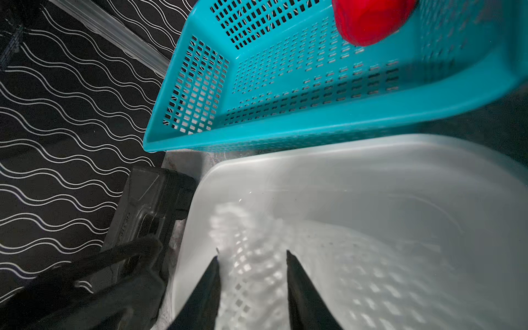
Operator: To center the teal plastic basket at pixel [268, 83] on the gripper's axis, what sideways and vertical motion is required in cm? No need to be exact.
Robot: right by 2, up by 6
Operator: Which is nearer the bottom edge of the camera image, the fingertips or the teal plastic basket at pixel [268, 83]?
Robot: the fingertips
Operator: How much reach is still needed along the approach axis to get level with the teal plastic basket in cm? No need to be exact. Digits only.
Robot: 25
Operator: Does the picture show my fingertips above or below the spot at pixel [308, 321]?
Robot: above
